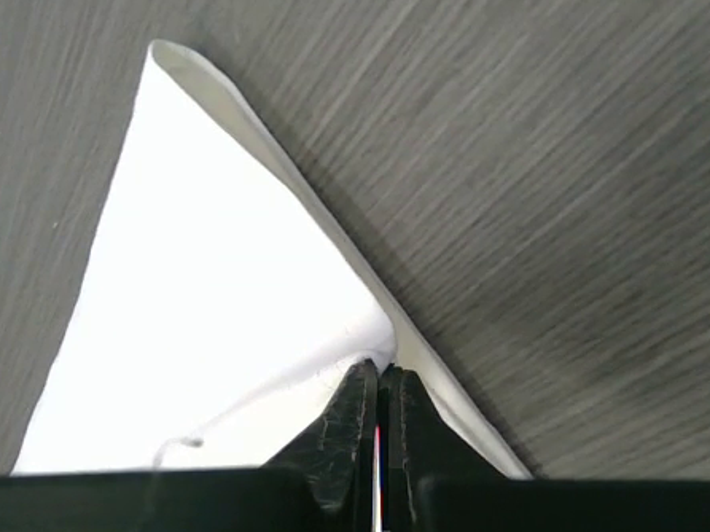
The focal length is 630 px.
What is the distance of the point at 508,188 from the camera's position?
14.9 cm

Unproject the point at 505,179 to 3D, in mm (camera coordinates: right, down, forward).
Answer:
(36, -21, 150)

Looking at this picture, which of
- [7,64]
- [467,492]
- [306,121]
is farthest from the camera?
[7,64]

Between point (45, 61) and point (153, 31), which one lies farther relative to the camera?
point (45, 61)

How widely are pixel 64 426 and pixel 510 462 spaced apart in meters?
0.27

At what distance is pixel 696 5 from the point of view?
117 millimetres

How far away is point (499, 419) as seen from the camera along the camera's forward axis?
0.533 ft

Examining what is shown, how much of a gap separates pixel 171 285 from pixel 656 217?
17.3 centimetres

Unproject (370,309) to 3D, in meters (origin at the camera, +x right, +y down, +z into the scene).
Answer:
(0.004, 0.012, 0.176)

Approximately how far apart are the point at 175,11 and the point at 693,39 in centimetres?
16.5

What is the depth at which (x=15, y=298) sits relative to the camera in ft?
1.19

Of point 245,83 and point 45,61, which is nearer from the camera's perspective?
point 245,83

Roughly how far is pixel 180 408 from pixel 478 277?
0.494 ft

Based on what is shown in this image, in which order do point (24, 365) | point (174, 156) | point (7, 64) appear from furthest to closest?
point (24, 365) → point (7, 64) → point (174, 156)

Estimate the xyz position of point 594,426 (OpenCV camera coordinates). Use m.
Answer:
(0.058, 0.039, 0.145)

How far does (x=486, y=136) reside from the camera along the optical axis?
0.495 feet

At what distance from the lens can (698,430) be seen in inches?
5.07

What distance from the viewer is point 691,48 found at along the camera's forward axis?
0.389 ft

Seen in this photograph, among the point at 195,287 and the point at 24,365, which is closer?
the point at 195,287

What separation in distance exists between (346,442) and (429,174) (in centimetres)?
8.7

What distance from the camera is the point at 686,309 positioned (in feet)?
0.42

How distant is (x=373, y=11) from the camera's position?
0.17 m
